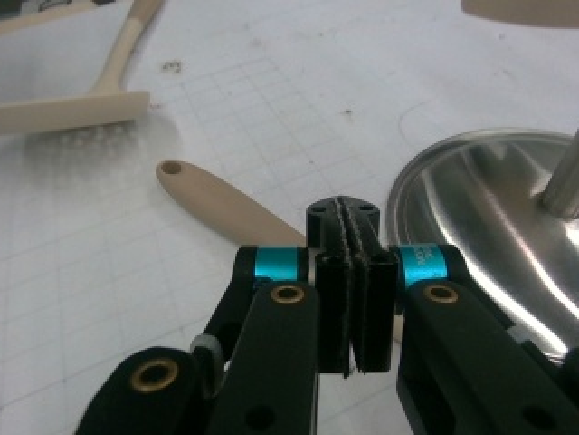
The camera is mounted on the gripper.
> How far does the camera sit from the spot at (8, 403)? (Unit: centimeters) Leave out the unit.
15.5
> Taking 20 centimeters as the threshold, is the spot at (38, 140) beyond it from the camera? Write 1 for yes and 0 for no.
1
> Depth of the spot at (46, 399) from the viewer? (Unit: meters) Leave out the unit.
0.154
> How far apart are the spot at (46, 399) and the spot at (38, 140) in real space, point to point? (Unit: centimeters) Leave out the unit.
18.5
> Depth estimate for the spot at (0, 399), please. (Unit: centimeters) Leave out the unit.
15.6
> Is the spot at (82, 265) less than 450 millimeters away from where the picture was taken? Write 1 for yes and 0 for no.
1
